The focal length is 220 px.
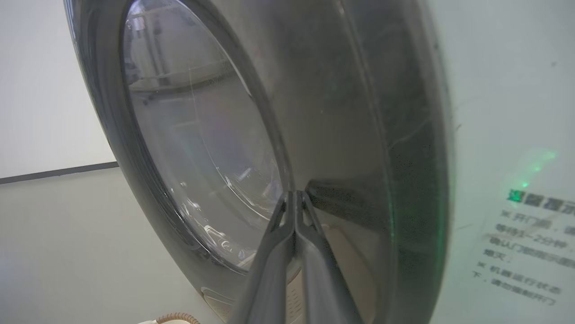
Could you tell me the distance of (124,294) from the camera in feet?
1.868

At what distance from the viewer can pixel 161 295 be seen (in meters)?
0.558
